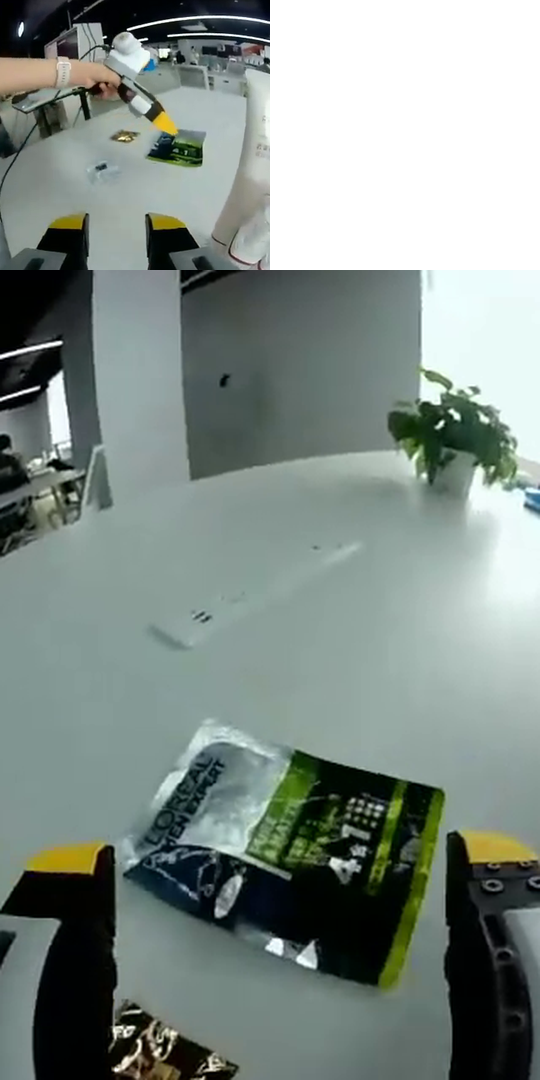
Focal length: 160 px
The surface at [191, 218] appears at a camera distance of 0.19 m.
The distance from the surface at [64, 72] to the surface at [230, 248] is 0.30 m.
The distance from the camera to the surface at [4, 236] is 0.15 m.
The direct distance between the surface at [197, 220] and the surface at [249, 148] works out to 0.15 m.
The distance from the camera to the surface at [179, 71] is 1.94 m.
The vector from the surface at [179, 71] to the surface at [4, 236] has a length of 2.22 m.
